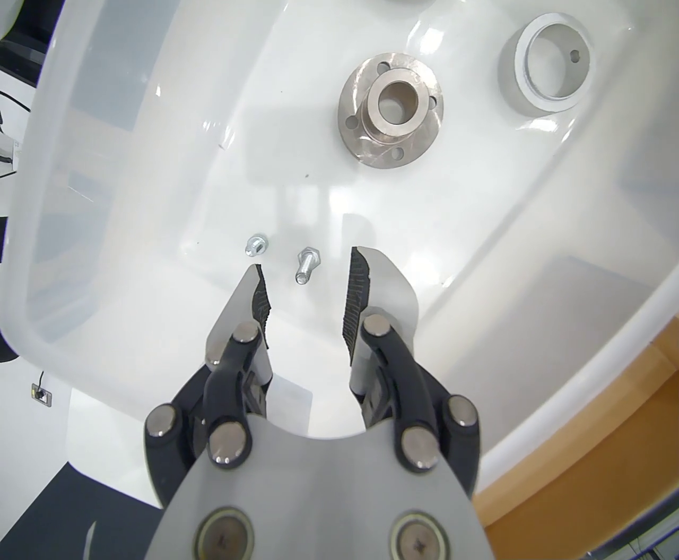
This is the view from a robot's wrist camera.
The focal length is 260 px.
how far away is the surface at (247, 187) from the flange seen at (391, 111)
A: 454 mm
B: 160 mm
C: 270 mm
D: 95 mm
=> D
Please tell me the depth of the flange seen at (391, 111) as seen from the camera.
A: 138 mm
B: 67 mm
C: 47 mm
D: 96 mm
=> A
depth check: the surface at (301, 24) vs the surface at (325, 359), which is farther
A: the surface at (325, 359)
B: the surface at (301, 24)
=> A
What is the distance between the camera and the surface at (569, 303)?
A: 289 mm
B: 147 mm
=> B
